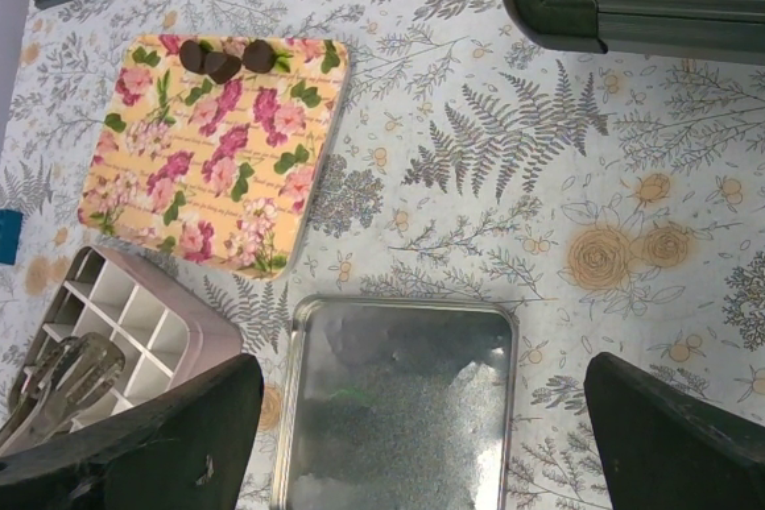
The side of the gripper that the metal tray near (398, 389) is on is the left.
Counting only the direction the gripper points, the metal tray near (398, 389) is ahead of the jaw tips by 13.6cm.
